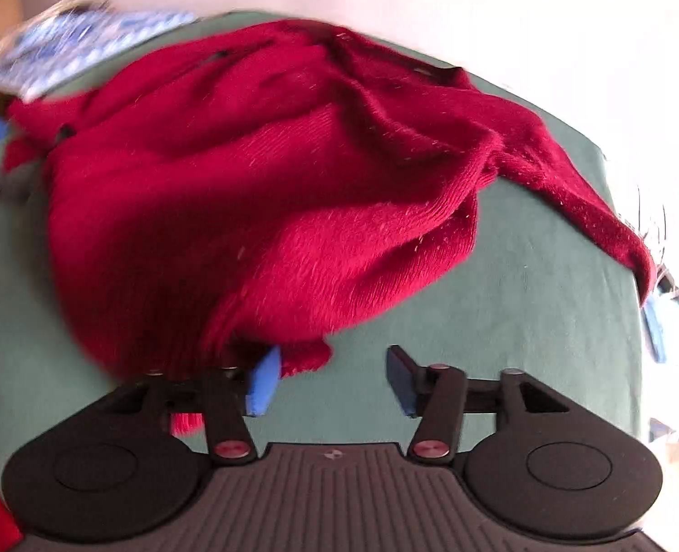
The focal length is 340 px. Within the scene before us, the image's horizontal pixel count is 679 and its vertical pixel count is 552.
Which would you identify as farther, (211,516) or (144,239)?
(144,239)

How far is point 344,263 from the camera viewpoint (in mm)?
168

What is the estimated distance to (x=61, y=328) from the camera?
150 millimetres

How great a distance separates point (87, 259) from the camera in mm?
172

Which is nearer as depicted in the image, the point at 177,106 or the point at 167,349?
the point at 167,349

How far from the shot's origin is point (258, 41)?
0.378m

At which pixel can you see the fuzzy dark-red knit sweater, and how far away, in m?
(259,209), 0.219 m

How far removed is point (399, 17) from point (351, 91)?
368 mm

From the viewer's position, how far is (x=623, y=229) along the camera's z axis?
0.287m

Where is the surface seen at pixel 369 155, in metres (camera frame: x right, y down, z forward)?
(0.025, -0.103, 0.276)

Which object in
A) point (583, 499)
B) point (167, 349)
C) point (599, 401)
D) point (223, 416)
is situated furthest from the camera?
point (599, 401)

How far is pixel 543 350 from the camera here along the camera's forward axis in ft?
0.671

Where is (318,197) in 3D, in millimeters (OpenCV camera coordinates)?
(-15, -55, 234)

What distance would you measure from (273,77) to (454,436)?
1.322 feet

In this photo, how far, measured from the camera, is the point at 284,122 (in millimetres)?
271

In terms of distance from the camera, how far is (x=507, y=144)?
34.8 cm

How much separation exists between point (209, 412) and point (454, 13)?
68.7 cm

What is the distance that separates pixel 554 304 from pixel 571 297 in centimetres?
2.7
